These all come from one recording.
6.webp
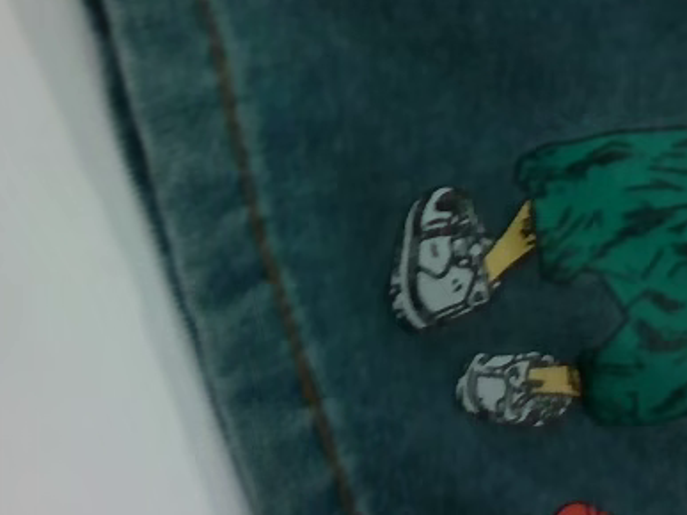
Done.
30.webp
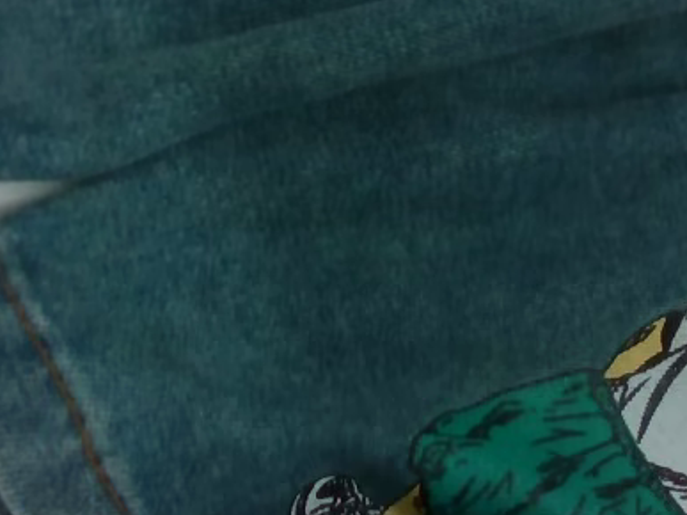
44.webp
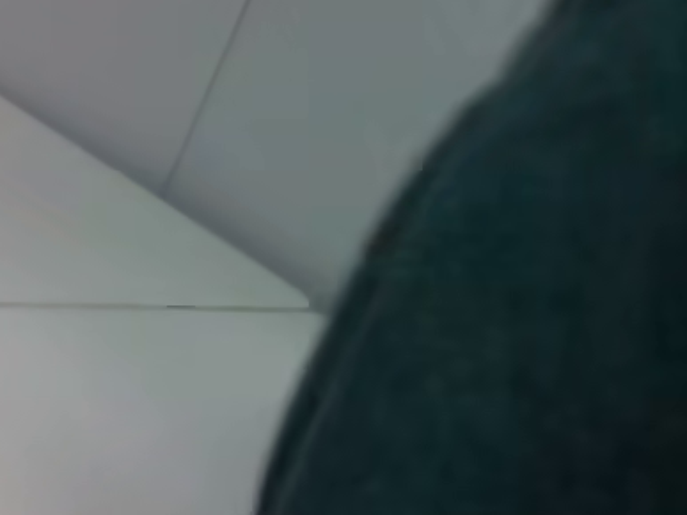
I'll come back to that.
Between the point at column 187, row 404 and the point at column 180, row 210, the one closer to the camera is the point at column 187, row 404.
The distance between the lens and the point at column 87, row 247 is 636 millimetres.
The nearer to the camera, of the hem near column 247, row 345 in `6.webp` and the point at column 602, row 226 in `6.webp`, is the hem near column 247, row 345 in `6.webp`.
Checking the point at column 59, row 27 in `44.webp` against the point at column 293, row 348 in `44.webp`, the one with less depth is the point at column 293, row 348 in `44.webp`.
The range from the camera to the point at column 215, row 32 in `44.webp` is 835 millimetres.
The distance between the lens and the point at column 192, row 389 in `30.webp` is 200 millimetres.
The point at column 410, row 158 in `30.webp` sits 223 millimetres from the camera.
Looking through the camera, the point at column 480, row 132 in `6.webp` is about 214 millimetres away.
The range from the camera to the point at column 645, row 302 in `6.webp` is 224 millimetres.
